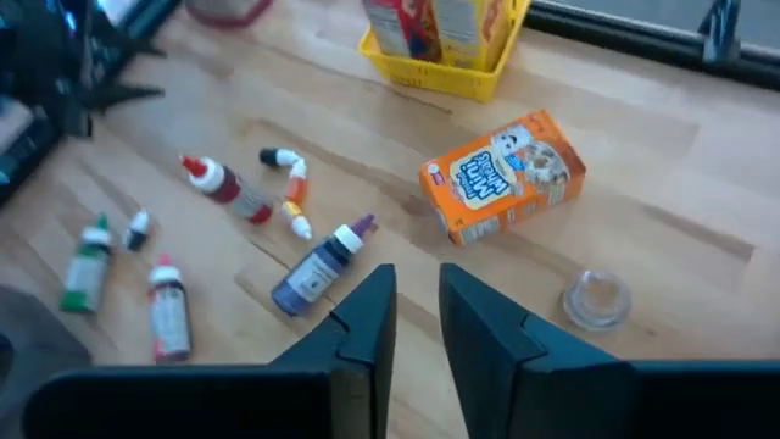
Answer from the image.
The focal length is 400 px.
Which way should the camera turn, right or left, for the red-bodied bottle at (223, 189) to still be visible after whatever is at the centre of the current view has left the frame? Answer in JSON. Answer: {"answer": "left"}
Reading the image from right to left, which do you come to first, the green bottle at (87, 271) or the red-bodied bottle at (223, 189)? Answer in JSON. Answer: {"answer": "the red-bodied bottle"}
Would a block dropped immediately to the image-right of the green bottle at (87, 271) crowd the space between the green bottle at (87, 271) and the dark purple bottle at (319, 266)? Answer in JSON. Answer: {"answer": "yes"}
